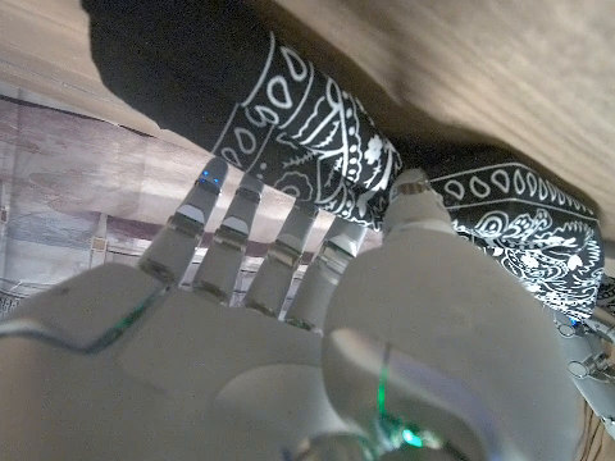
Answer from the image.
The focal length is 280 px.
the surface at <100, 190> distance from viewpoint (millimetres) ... 528
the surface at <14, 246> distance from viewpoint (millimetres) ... 491
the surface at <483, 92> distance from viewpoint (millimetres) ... 102
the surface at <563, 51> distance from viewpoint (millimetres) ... 78
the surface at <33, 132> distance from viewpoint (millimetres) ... 484
